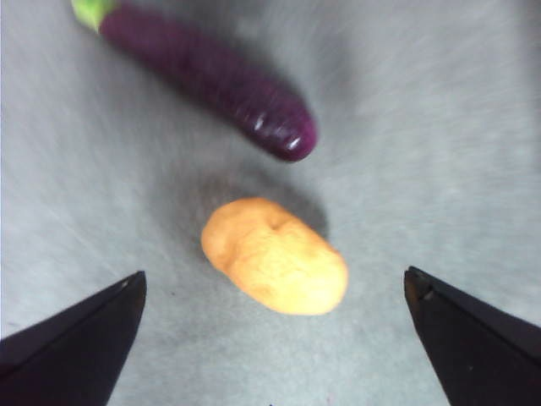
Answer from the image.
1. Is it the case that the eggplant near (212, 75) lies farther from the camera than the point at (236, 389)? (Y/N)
N
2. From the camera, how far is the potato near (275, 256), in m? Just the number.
0.214
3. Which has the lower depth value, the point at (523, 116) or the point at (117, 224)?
point at (117, 224)
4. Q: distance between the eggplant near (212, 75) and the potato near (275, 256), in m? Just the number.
0.112
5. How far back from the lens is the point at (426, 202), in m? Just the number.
0.288
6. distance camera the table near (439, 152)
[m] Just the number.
0.286
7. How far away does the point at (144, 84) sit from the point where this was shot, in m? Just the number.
0.253
